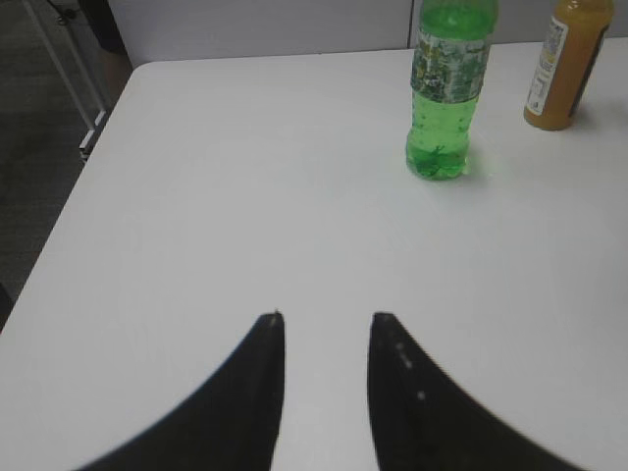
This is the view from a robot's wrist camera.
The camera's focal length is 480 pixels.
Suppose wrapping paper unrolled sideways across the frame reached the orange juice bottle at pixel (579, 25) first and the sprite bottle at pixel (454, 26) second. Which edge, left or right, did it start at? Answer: Right.
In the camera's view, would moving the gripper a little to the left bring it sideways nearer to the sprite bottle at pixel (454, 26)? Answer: No.
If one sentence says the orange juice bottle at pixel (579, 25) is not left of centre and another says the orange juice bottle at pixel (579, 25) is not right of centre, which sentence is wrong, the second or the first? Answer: The second.
